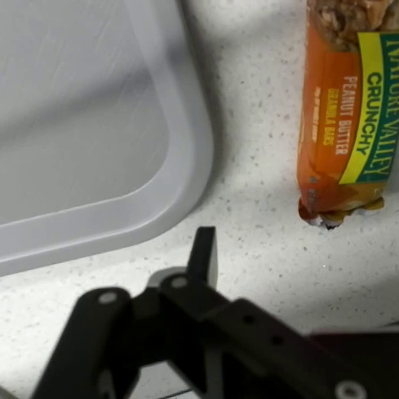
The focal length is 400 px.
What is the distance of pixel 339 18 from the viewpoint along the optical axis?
13.8 centimetres

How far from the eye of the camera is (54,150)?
0.19m

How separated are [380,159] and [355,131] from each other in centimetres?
2.0

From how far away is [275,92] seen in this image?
179 millimetres

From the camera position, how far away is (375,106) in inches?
6.04

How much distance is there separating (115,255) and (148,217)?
47mm

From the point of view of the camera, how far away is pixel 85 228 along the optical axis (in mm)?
209

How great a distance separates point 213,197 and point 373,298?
0.14 m

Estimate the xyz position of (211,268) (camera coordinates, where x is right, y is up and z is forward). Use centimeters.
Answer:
(0.4, -2.2, 13.1)

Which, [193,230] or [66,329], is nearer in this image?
[66,329]

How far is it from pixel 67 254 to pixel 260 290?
0.383 ft

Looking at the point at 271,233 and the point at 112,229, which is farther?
the point at 271,233

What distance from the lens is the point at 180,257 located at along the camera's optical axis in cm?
23.8

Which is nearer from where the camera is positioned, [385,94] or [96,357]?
[96,357]

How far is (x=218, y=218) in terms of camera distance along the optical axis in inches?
8.71

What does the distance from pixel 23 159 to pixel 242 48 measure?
11.0 centimetres

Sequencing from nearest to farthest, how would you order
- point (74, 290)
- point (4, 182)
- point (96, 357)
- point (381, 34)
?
point (96, 357) → point (381, 34) → point (4, 182) → point (74, 290)

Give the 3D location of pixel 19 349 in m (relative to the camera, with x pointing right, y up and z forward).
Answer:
(-0.117, -0.098, 0.284)

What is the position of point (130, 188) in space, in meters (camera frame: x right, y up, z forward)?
(-0.034, 0.005, 0.205)

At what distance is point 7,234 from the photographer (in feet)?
0.71

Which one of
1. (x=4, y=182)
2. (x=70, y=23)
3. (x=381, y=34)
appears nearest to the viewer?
(x=381, y=34)

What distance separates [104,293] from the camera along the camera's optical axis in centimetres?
11.2

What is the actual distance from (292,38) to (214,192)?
0.08 m
